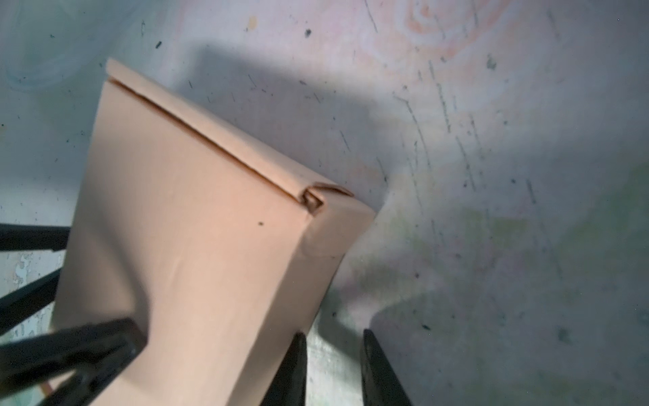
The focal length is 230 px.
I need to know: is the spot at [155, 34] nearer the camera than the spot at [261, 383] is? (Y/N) N
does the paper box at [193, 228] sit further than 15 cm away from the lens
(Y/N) N
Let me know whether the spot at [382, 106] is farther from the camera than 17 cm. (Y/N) N
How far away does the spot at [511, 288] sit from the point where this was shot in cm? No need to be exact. About 8 cm from the camera.
